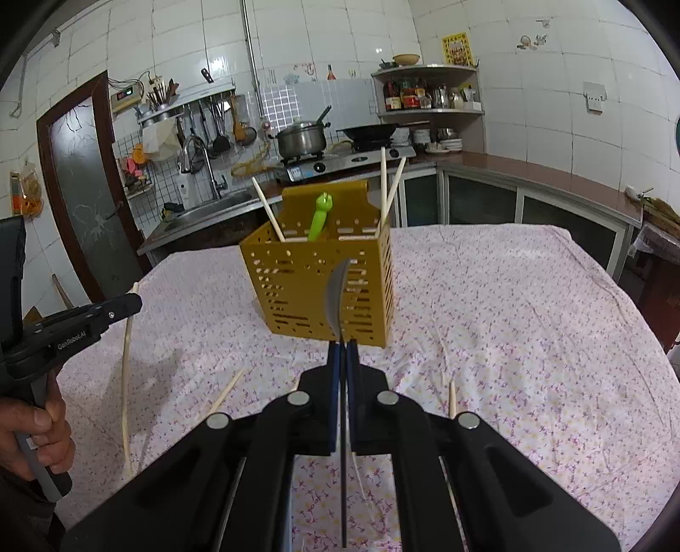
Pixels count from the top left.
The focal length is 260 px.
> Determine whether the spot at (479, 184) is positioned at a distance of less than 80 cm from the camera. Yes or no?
No.
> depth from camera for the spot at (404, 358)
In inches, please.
Roughly 10.3 in.
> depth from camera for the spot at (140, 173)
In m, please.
Roughly 1.066 m.
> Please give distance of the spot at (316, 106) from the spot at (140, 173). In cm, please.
Roughly 114.3 cm.
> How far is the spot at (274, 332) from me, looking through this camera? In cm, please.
Roughly 33.0 cm.
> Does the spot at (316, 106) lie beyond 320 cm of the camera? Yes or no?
No.
